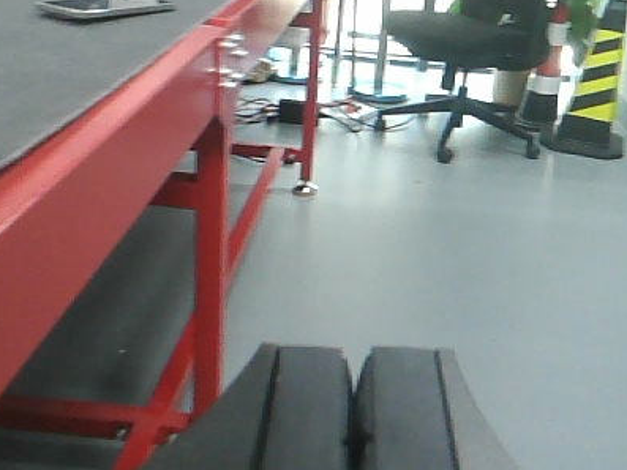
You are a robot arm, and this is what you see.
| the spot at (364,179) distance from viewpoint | 269.3 cm |
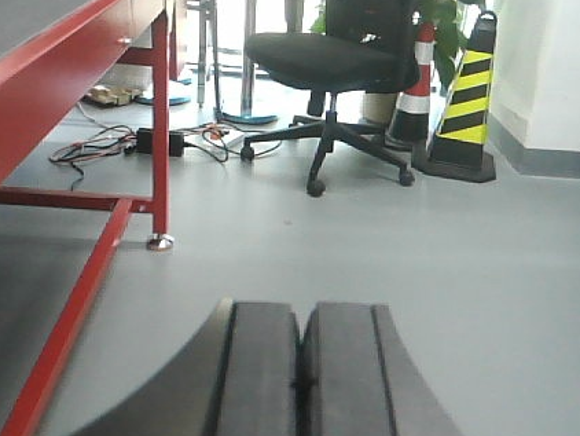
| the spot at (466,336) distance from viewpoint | 167.8 cm |
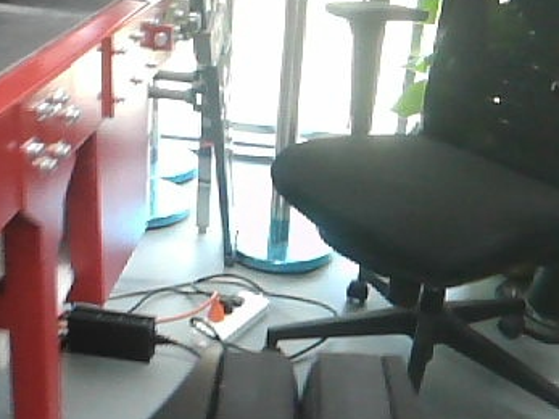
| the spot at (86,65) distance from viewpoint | 81.7 cm |
